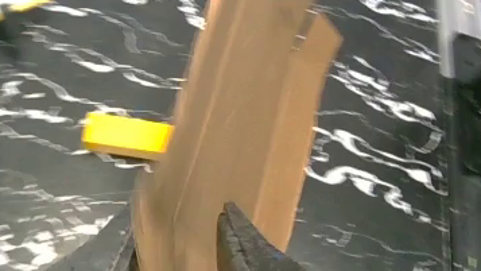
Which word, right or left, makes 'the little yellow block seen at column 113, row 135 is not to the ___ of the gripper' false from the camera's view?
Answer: left
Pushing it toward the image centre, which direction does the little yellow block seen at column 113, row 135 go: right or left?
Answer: right
